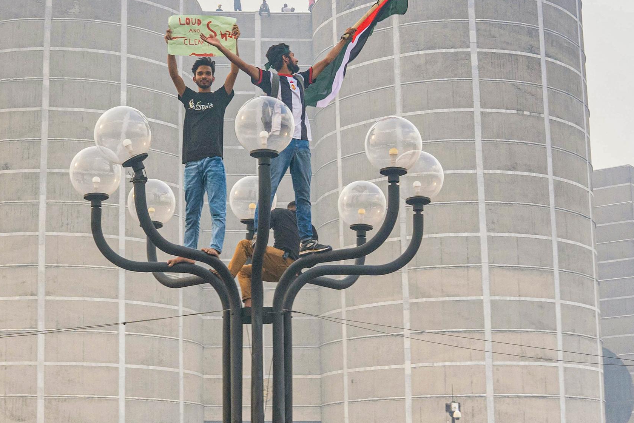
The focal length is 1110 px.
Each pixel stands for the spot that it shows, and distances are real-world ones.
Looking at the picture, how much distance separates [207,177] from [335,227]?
110 feet

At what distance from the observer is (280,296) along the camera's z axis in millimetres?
8652

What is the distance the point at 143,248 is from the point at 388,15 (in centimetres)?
2995

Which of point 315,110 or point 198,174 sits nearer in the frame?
point 198,174

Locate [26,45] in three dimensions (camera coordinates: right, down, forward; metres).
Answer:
(-10.40, -5.96, 39.53)

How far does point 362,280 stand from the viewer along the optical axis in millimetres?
39501

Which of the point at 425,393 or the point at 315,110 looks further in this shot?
the point at 315,110

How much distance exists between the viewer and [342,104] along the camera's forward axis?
42007mm

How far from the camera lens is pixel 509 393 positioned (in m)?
38.3

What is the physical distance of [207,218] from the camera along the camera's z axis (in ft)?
166

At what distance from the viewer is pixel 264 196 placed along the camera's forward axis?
817 cm

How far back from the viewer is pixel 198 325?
4165 centimetres

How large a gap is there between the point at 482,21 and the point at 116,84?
13.3m

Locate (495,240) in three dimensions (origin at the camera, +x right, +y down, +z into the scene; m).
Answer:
(6.18, 1.01, 39.20)

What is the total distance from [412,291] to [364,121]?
6.56 metres

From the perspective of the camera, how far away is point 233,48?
30.4 ft

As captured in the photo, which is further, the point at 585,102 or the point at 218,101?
the point at 585,102

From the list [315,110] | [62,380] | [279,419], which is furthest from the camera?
[315,110]

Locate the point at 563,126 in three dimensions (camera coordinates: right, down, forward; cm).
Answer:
(883, -304, 4111)

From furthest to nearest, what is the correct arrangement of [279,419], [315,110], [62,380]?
[315,110]
[62,380]
[279,419]

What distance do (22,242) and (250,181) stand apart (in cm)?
2944

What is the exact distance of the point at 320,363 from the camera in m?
43.0

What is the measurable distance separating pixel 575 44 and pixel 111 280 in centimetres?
1932
